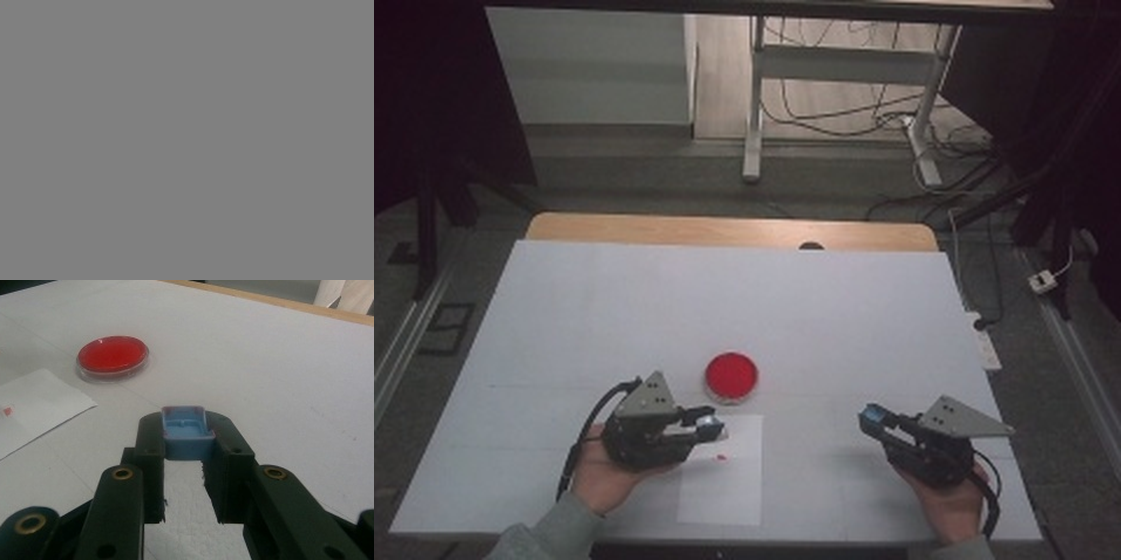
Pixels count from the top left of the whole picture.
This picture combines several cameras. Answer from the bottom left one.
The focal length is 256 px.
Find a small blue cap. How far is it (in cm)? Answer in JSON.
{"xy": [182, 427], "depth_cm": 9.9}
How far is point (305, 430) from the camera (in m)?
0.20
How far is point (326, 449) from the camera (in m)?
0.19
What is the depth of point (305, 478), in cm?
16.9
